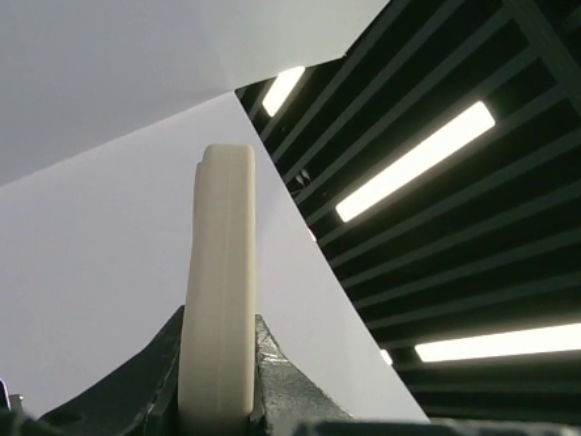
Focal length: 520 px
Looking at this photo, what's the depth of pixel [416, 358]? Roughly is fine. around 10ft
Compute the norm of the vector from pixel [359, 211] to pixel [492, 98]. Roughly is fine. around 3ft
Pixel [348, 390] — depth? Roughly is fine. around 3ft
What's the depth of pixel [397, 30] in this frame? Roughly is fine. around 7ft
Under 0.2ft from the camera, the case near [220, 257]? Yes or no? no
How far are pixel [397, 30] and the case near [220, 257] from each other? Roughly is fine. around 8ft
